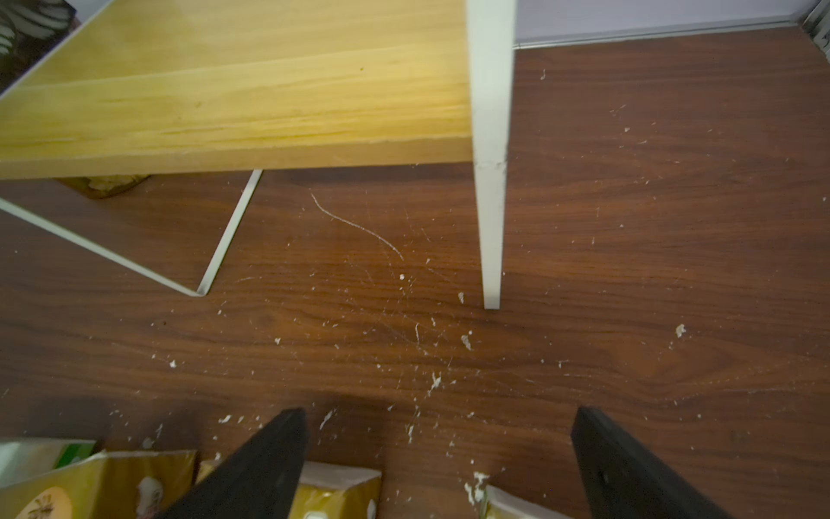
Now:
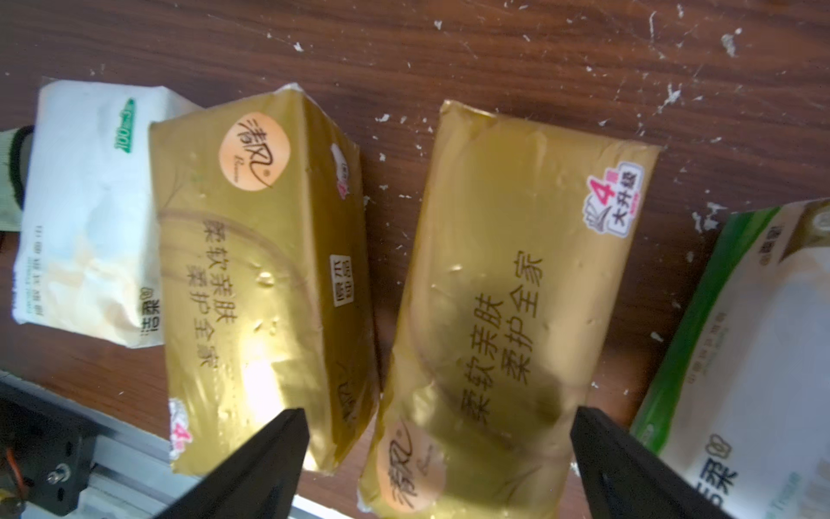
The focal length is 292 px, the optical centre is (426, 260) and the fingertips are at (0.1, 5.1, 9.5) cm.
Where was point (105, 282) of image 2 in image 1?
out of view
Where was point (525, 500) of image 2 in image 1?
out of view
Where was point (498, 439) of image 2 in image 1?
out of view
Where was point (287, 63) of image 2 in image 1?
[160, 378]
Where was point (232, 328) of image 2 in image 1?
out of view
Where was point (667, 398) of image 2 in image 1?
out of view
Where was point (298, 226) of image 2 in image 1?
out of view
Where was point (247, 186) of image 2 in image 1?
out of view
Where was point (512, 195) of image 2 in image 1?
out of view
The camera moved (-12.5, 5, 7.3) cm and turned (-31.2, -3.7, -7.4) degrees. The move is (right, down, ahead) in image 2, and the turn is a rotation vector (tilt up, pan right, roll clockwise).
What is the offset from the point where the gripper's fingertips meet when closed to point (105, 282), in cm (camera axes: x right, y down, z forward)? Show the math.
In image 1: out of view, so can't triangulate
Depth ≈ 16.6 cm
Right of the camera ≈ -18.4 cm
Down from the camera ≈ 1.2 cm
Offset = (right, down, depth) - fingertips = (-18.4, 1.2, 16.6) - (0.1, 5.1, 9.5) = (-18.5, -3.9, 7.1) cm
Between the fingers? no
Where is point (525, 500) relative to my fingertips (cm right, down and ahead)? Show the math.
In image 1: out of view, so can't triangulate
Depth ≈ 10.4 cm
Right of the camera ≈ 3.5 cm
Down from the camera ≈ 8.0 cm
Offset = (right, down, depth) - fingertips = (3.5, 8.0, 10.4) - (0.1, 5.1, 9.5) = (3.4, 2.9, 0.9) cm
Between the fingers? no
